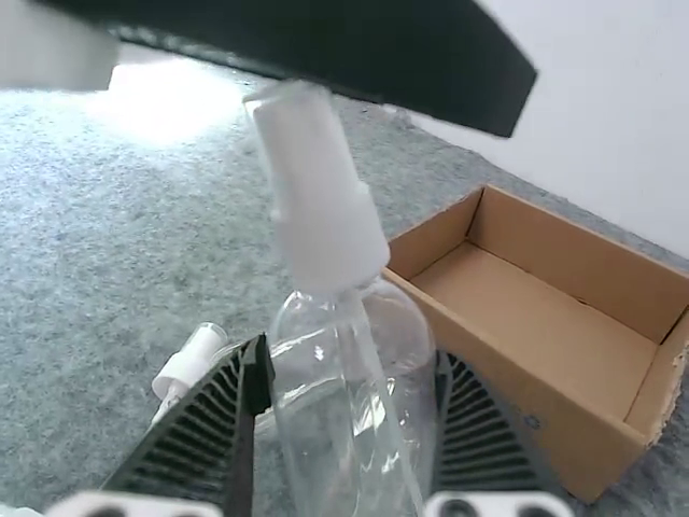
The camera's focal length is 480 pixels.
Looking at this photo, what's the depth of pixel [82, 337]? 0.292 m
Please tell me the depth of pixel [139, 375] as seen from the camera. 0.279 m
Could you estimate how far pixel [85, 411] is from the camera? 0.255 m
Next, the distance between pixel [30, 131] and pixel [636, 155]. 0.594 m
